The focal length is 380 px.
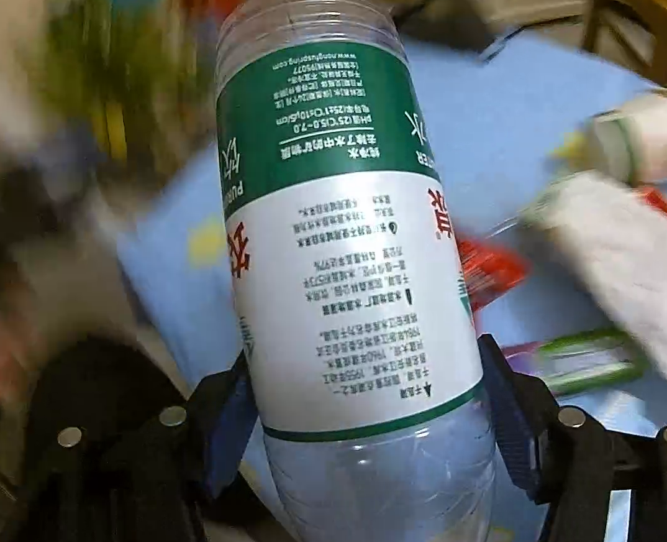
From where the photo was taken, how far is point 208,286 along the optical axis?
0.897ft

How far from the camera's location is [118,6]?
1.693ft

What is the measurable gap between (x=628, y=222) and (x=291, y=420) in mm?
191

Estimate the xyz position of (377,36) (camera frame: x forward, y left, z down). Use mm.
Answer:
(100, -12, -71)

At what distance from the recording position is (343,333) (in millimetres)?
84

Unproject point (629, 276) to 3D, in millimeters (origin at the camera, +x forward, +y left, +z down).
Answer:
(146, -144, 5)

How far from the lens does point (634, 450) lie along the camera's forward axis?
0.061m

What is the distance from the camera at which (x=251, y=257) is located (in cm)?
9.4

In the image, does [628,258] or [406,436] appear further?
[628,258]

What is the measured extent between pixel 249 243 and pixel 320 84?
0.045 meters

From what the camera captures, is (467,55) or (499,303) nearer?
(499,303)

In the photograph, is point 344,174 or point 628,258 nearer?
point 344,174

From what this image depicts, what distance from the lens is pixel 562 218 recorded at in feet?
0.553

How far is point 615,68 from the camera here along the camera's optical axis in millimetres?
274

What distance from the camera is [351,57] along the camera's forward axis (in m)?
0.094

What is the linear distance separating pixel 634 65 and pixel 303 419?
3.024 feet

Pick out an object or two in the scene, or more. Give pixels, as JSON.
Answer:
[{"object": "water bottle", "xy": [341, 230]}]

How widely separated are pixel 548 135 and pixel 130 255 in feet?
1.235
